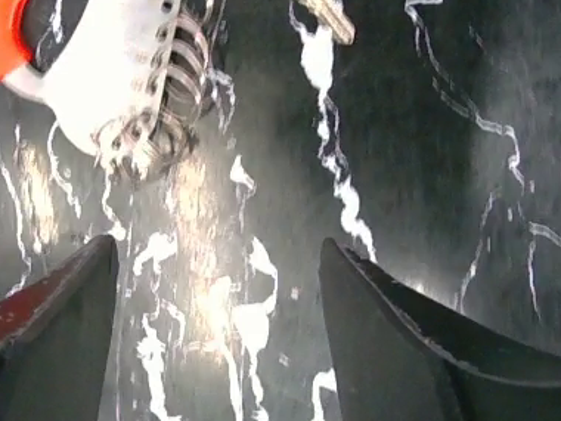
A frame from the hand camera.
### Let me know the depth of the spot at (14, 8). I need it in centimeters. Answer in a sentence.
From where the picture was taken, the spot at (14, 8) is about 20.3 centimeters away.

### is the spot at (476, 120) further away than 50 centimeters from cam
No.

### Would you say the spot at (307, 55) is behind the spot at (231, 287), depth-wise, from the camera's view?
No.

### depth from camera for the spot at (411, 55)
I need it in centimeters. Answer in a sentence.
From where the picture was taken, the spot at (411, 55) is about 19.0 centimeters away.

### need distance the spot at (205, 355) to the spot at (231, 287)
I need it in centimeters. Answer in a sentence.
The estimated distance from the spot at (231, 287) to the spot at (205, 355) is 3.4 centimeters.

### How far into the scene is the spot at (11, 275), counting from the camera? I need it in centimeters. Answer in a sentence.
The z-distance from the camera to the spot at (11, 275) is 24.6 centimeters.

### Is the camera more than 50 centimeters away from the spot at (205, 355)?
No.

### Find the distance between the spot at (307, 55) and the spot at (411, 55). I need it in centimeters. Reply in plain English.
Straight-line distance, the spot at (307, 55) to the spot at (411, 55): 3.4 centimeters.

